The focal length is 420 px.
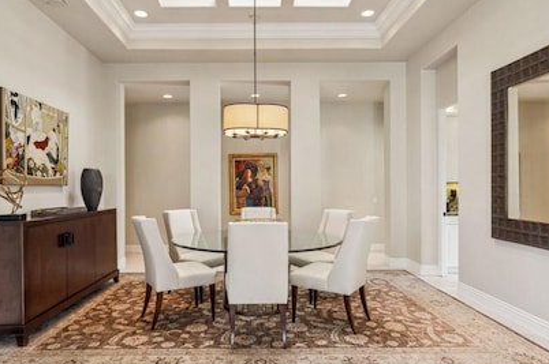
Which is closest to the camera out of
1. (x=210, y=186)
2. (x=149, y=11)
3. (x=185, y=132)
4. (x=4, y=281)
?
(x=4, y=281)

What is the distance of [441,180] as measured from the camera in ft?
18.0

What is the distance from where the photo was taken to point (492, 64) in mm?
3924

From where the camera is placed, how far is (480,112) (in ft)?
13.6

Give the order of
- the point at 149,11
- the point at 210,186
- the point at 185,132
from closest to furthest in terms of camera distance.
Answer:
the point at 149,11
the point at 210,186
the point at 185,132

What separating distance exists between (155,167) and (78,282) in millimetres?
4107

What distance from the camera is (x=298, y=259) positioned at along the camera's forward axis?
13.9 ft

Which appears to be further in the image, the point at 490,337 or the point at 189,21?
the point at 189,21

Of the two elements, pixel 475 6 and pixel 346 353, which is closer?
pixel 346 353

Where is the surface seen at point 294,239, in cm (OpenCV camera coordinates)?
(17, 52, 376)

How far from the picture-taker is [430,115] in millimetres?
5538

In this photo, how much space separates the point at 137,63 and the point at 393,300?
4.50 metres

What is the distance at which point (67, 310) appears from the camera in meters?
3.80

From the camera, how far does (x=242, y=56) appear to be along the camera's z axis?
5560 mm

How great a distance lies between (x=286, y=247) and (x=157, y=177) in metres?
5.25

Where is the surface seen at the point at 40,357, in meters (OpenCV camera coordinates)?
(-1.59, 1.19, 2.73)

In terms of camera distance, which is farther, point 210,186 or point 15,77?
point 210,186

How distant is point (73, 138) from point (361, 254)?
3574 mm

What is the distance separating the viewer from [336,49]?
5412mm

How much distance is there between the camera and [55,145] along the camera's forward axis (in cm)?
425

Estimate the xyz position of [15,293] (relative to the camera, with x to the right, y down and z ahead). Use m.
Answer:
(-1.84, 0.80, 2.86)

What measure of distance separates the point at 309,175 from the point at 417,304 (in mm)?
2389

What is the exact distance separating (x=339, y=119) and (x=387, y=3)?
316 cm
